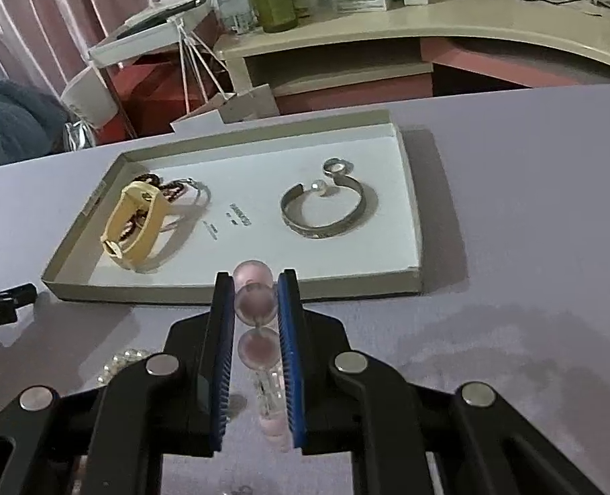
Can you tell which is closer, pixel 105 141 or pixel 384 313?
pixel 384 313

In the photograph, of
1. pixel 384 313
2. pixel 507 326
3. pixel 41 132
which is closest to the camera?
pixel 507 326

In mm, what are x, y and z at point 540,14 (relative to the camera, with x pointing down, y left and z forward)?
(-389, -441, 569)

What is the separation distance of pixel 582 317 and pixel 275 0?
27.64 inches

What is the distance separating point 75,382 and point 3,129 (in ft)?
3.38

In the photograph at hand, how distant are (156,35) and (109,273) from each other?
0.51 meters

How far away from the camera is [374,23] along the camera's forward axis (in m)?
0.66

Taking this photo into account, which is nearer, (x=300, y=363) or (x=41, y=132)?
(x=300, y=363)

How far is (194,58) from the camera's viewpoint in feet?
2.24

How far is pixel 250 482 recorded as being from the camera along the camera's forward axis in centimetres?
19.7

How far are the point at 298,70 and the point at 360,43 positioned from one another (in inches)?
5.51

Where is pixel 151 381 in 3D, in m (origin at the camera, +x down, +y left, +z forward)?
(0.026, 0.027, 0.070)

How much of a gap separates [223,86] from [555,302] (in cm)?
69.7

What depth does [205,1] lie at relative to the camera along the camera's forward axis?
0.65 m

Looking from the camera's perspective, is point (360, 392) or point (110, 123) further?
point (110, 123)

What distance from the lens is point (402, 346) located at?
237 millimetres

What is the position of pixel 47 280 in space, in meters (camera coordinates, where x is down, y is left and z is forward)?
(0.035, 0.216, 0.304)

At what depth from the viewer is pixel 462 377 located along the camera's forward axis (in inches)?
8.46

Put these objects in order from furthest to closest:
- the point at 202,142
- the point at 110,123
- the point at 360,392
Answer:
the point at 110,123
the point at 202,142
the point at 360,392

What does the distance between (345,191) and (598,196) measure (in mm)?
216

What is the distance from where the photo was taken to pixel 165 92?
0.77 metres

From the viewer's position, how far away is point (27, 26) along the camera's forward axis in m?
0.91

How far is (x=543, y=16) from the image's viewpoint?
56.0cm
